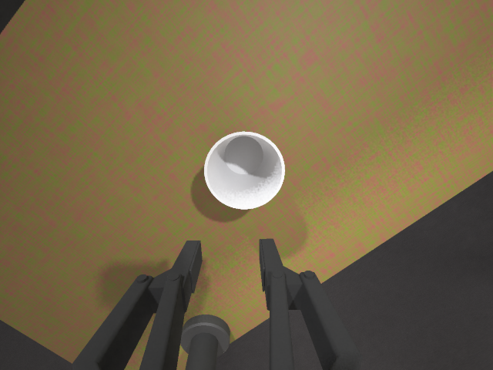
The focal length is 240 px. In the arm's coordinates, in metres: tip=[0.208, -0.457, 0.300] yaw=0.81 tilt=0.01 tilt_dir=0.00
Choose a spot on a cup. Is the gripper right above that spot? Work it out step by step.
Cup: at (244, 170)
Spot straight below the gripper: (236, 167)
Gap right in the picture ≈ 0.011 m
Gap up in the picture ≈ -0.006 m
Picture right, in the arm's axes = (cos(yaw), sin(yaw)) = (cos(0.81), sin(0.81)) = (0.689, 0.724)
Picture up, in the arm's axes = (-sin(yaw), cos(yaw)) = (-0.724, 0.689)
Move = gap right × picture right + gap up × picture up = 0.011 × (0.689, 0.724) + (-0.006) × (-0.724, 0.689) = (0.012, 0.004) m
Target = tip + move = (0.208, -0.457) + (0.012, 0.004) = (0.220, -0.453) m
Length of the move = √(0.012² + 0.004²) = 0.013 m
Lined up (within 0.02 m)? 0.013 < 0.02, so yes
